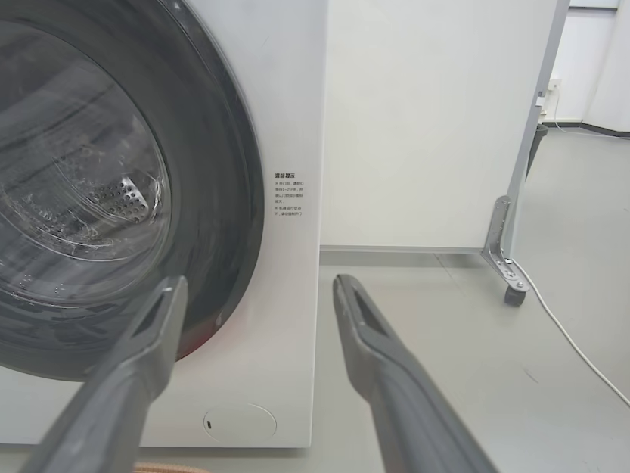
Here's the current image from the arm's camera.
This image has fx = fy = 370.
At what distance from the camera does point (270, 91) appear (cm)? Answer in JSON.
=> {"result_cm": 36.9}
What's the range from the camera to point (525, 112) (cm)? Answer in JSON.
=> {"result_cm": 101.0}
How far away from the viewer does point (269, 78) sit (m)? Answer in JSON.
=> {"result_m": 0.364}
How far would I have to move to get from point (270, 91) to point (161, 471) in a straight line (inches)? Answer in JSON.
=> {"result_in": 18.2}
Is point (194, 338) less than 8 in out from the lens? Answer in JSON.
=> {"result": false}
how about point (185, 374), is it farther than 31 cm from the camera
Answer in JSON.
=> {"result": true}
